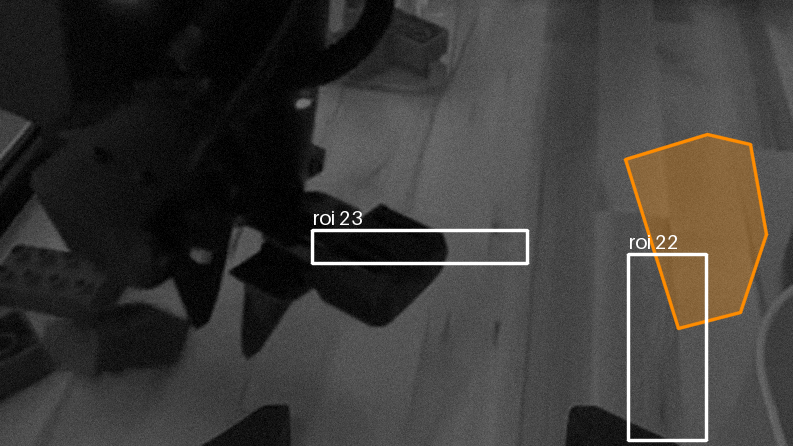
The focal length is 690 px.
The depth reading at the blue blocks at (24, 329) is 35.6 centimetres.
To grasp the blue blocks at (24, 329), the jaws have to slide left.
